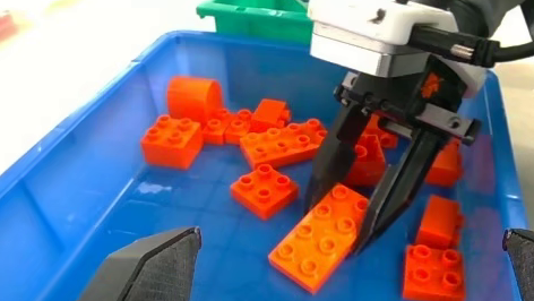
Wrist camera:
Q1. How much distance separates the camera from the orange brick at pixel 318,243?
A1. 23 centimeters

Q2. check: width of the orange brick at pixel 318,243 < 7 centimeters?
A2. Yes

